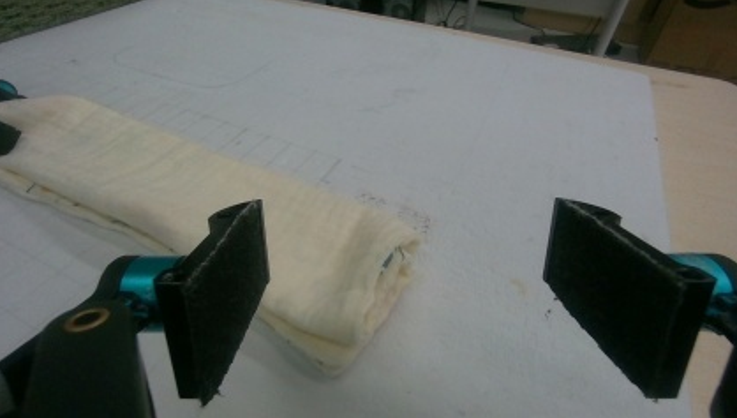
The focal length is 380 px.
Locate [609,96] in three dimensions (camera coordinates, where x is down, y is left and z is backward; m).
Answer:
(-0.098, -0.208, -0.330)

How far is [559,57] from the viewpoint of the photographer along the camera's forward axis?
0.387 meters

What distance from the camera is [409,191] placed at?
234mm

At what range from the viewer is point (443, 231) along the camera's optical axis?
0.689 ft

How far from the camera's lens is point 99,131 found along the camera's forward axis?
0.241 meters

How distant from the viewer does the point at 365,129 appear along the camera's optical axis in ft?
0.920

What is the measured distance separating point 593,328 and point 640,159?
0.236 meters

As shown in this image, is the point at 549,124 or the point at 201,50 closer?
the point at 549,124

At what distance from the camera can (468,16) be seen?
173.8cm

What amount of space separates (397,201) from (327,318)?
101mm

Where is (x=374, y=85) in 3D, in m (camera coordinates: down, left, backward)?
(-0.107, -0.005, -0.331)

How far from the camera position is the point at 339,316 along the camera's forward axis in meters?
0.139

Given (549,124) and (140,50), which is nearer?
(549,124)

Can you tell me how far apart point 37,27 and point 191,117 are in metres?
0.273

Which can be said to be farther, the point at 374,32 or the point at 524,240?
the point at 374,32

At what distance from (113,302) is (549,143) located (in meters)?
0.280

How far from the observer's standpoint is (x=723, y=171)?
260 mm

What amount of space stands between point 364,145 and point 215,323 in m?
0.207

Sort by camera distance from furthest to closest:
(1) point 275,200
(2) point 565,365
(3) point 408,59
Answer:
(3) point 408,59 → (1) point 275,200 → (2) point 565,365

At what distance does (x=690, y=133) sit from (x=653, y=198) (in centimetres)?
10.6

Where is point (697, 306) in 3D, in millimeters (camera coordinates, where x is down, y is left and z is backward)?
(16, -54, -63)

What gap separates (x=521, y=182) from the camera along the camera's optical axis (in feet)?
0.795

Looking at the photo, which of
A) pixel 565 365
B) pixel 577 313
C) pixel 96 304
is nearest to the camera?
pixel 96 304
